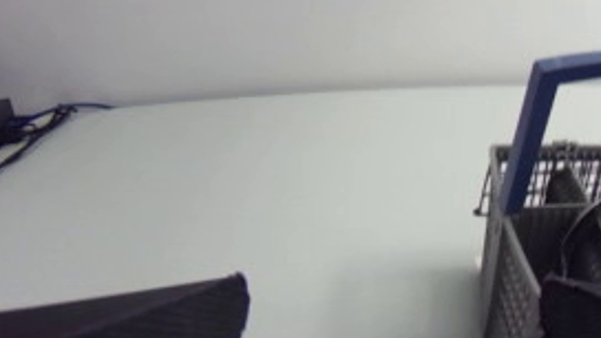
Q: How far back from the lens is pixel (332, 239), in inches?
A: About 17.6 inches.
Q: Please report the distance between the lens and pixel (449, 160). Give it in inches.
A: About 21.2 inches.
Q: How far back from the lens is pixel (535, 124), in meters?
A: About 0.228 meters.
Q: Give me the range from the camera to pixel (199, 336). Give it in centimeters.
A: About 8.6 centimeters.
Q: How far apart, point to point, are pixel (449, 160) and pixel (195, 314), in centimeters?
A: About 49.2 centimeters.
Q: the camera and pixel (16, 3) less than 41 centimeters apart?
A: No.
